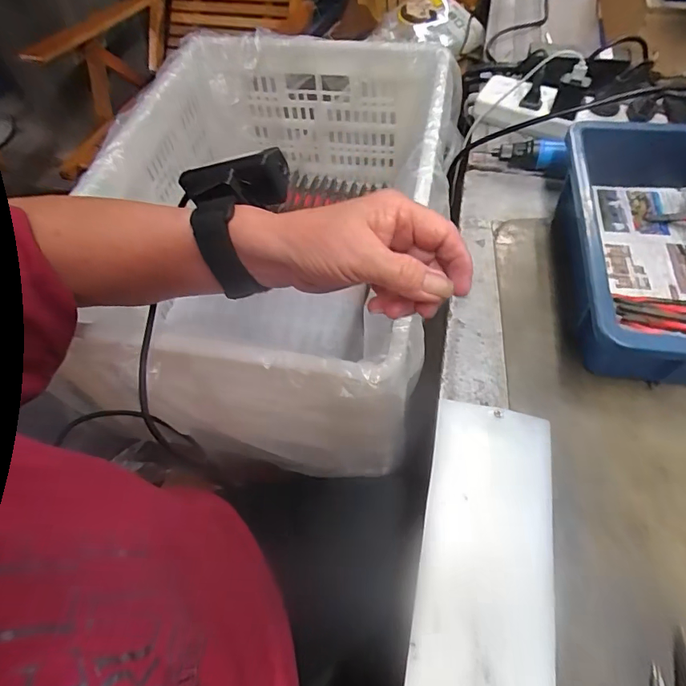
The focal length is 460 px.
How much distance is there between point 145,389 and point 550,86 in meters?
0.620

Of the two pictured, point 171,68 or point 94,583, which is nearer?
point 94,583

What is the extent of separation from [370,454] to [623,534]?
218 millimetres

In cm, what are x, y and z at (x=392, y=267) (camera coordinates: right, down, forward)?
(2.7, -4.2, 25.2)

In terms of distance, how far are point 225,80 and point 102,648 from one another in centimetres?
65.8

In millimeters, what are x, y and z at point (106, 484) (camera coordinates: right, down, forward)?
(-136, 81, 263)

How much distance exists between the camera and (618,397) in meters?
0.404

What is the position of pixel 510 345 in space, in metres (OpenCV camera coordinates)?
(0.161, 0.003, 0.441)

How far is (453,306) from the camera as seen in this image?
46.6cm

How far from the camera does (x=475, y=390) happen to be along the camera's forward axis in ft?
1.362

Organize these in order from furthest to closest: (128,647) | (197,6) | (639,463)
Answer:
(197,6), (639,463), (128,647)

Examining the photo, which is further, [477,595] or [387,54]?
[387,54]

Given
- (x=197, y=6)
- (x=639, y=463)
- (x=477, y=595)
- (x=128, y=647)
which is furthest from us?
(x=197, y=6)

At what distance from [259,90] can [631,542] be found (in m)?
0.681

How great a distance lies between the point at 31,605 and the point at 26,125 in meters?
2.346

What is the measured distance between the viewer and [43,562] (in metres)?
0.203

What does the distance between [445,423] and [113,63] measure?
1408 millimetres

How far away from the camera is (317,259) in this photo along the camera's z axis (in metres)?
0.253

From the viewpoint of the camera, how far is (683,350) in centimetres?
34.6

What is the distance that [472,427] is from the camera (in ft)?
1.271

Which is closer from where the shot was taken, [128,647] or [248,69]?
[128,647]

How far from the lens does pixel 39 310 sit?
0.292 m

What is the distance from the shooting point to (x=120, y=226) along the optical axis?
11.85 inches
